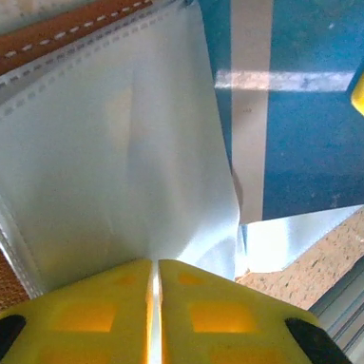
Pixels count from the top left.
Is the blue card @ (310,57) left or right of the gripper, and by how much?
3.5 centimeters right
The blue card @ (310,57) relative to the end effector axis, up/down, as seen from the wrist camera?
5.2 centimeters up
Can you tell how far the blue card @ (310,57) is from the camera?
8.2 centimeters
